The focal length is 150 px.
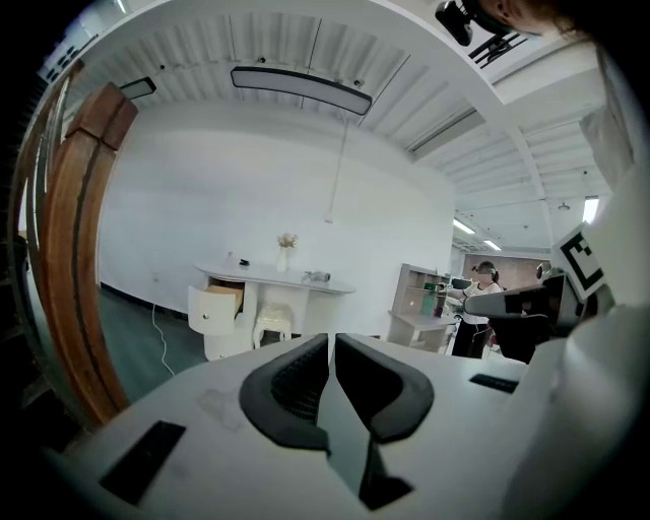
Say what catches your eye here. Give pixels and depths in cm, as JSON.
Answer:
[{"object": "hair dryer", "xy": [317, 276], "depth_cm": 114.6}, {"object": "drawer", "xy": [218, 304], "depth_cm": 62.2}]

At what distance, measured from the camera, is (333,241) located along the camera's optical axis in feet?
5.009

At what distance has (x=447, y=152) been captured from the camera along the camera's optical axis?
148.4 centimetres

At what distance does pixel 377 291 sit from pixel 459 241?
5.219 metres

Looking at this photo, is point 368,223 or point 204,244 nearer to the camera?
point 204,244

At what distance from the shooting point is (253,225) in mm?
1330

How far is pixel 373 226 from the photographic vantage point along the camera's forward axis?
1.625m

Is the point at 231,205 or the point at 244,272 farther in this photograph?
the point at 231,205

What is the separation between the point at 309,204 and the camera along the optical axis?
1442 millimetres

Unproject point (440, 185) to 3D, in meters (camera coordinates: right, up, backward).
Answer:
(1.691, 1.118, -1.881)

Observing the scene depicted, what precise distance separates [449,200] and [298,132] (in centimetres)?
233.6

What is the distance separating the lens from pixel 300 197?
1416mm

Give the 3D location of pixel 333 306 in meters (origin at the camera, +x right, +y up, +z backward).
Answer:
(0.040, -0.336, -1.070)

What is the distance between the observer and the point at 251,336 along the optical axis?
1.002m

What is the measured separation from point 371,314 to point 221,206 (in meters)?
1.940

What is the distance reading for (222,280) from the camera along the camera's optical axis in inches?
35.46

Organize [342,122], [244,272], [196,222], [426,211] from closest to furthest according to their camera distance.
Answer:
1. [244,272]
2. [196,222]
3. [342,122]
4. [426,211]

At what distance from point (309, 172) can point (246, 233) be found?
858mm
